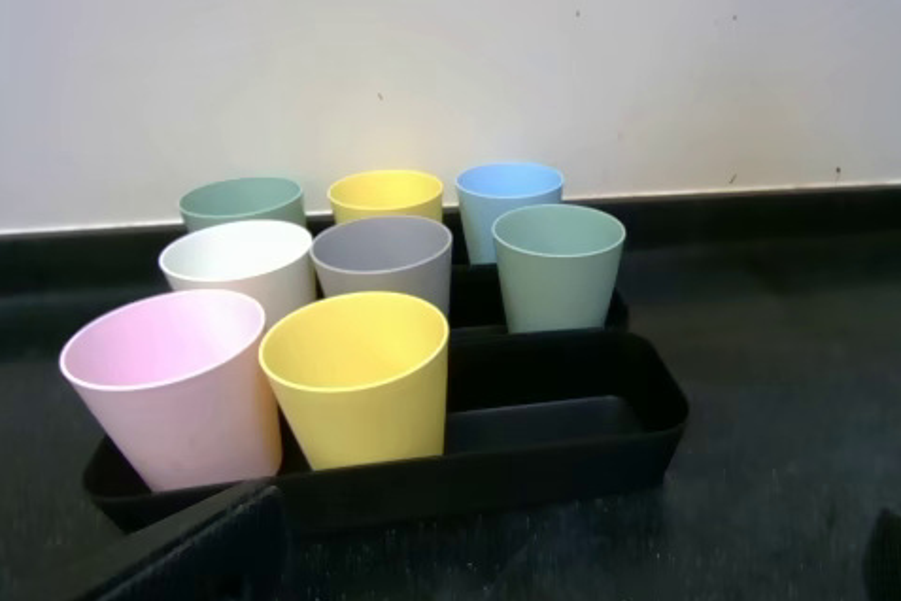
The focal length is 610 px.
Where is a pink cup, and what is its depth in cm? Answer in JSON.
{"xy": [161, 361], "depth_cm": 27.4}
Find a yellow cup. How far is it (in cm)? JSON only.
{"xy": [354, 356], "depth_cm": 29.4}
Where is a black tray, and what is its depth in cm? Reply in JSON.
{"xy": [567, 405], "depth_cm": 35.4}
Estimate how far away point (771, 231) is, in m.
0.55
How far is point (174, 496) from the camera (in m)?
0.25
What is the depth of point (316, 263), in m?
0.32
